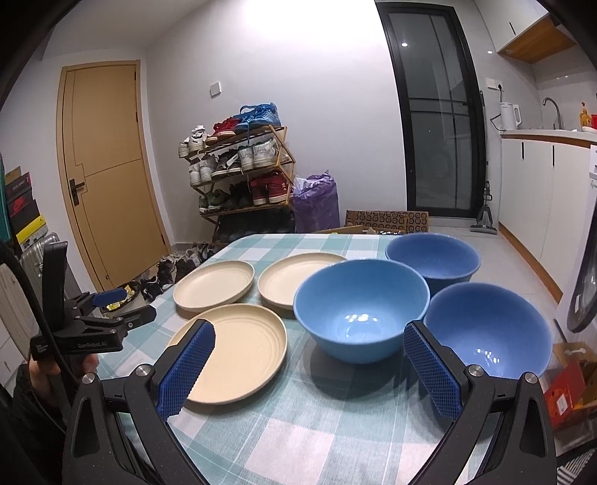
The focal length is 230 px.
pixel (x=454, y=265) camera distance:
366 millimetres
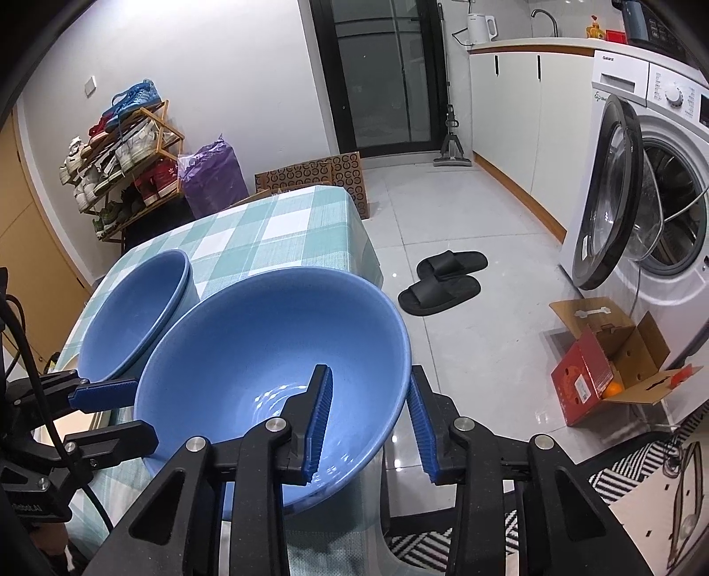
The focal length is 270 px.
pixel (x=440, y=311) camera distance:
814 millimetres
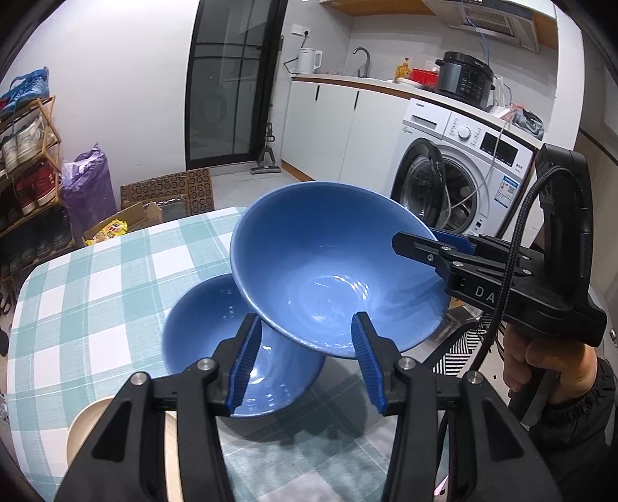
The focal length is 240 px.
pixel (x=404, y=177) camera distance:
963 millimetres
